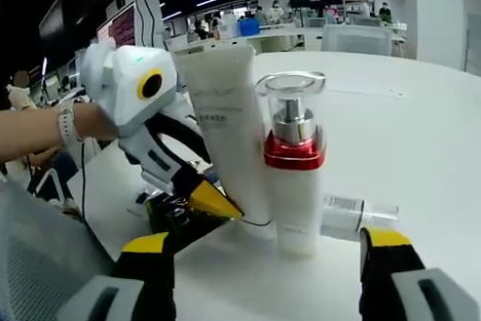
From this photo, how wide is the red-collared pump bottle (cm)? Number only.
3.4
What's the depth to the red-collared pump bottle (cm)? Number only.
11.4
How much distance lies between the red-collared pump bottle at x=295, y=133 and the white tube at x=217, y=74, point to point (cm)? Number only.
5.8
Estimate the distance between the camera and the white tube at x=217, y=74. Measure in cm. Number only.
11.7
